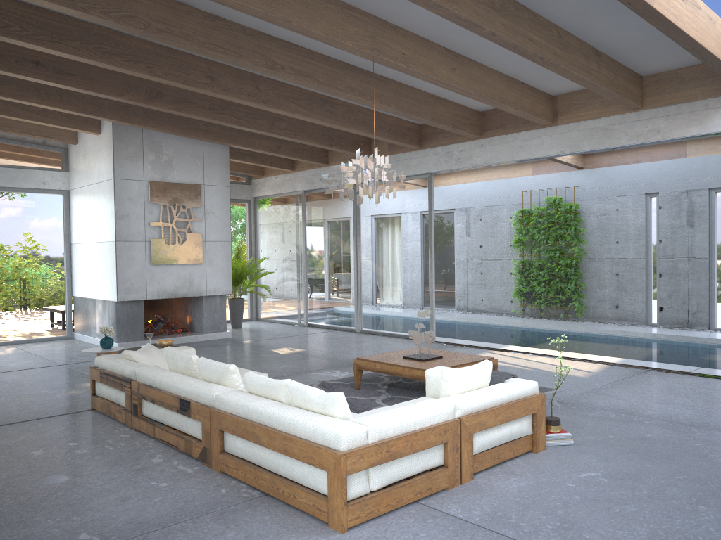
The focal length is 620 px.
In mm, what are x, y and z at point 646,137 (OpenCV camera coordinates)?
(3391, -1576, 7416)

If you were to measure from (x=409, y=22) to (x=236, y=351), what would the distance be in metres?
5.46

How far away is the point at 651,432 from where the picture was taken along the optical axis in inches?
196

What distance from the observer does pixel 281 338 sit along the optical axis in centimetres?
1086

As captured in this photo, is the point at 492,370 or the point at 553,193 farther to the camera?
the point at 553,193

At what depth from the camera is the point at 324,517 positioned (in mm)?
3375

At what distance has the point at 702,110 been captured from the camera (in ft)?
22.8

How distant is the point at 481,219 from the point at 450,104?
607 cm

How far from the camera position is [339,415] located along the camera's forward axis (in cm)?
363

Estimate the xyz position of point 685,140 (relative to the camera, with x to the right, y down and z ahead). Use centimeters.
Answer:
(583, -232, 1121)

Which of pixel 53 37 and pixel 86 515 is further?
pixel 53 37

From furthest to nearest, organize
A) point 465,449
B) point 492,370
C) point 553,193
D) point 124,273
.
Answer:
point 553,193
point 124,273
point 492,370
point 465,449

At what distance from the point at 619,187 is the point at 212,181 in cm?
764

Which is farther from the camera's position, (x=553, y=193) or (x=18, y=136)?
(x=553, y=193)

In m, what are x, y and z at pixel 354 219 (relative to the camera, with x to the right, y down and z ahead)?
(-0.11, -0.94, 11.50)

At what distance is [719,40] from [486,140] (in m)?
3.63

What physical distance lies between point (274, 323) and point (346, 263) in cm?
245

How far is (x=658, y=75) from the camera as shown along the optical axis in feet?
23.8

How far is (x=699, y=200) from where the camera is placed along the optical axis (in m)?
11.0

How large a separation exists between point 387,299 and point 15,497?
7.61m

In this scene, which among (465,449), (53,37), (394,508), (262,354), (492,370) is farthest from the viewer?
(262,354)

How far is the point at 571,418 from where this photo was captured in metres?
5.42

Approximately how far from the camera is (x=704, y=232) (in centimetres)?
1093
